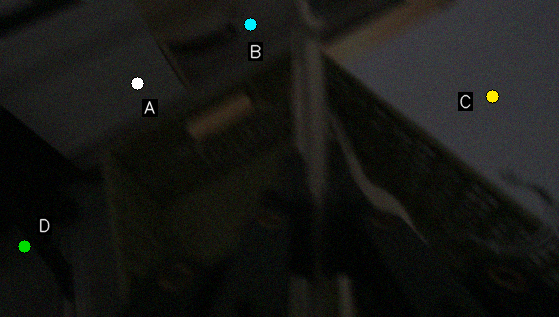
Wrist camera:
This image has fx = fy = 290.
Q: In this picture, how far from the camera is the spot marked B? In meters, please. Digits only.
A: 1.87
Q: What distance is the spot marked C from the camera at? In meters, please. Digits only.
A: 0.38
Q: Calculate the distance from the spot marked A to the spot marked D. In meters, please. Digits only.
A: 0.84
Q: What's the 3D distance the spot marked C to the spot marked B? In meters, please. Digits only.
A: 1.75
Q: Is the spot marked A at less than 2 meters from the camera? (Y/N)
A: Y.
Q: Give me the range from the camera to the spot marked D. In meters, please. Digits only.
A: 1.20
